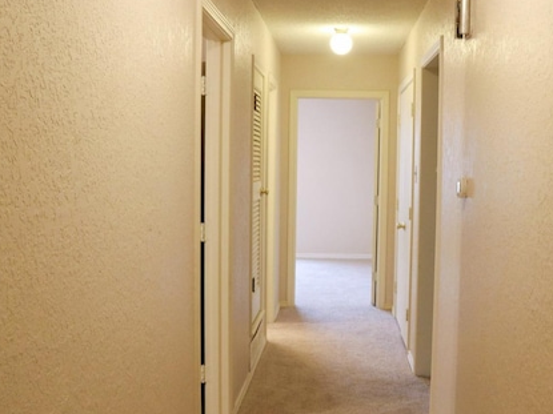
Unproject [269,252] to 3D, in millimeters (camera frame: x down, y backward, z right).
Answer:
(361, -5288, -51)

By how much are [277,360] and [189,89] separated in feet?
8.53

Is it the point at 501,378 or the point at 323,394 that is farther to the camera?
the point at 323,394

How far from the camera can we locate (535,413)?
5.20 feet

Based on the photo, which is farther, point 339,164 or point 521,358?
point 339,164

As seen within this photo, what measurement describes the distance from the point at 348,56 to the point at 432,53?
2509mm

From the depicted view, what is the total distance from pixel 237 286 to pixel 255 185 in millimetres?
962

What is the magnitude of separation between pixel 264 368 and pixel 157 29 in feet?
9.41

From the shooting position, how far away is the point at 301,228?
9244 millimetres

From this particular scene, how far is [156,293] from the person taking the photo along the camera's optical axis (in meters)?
1.98

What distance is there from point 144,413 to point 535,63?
4.66ft

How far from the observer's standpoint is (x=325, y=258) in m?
9.17

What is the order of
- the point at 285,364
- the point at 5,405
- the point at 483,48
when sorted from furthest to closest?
the point at 285,364 > the point at 483,48 > the point at 5,405

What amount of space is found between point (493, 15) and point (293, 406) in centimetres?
238

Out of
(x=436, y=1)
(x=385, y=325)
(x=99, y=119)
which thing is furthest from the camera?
(x=385, y=325)

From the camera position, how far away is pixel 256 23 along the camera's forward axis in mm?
4210

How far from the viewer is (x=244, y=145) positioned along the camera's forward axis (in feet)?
12.3

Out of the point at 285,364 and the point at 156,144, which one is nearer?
the point at 156,144

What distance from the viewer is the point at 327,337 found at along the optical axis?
5.10 meters

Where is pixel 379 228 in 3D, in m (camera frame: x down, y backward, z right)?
(0.20, -6.06, 0.95)

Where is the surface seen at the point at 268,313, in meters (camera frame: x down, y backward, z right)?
(0.87, -5.45, -0.06)

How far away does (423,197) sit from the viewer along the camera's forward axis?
13.3ft

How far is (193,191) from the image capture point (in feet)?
8.02
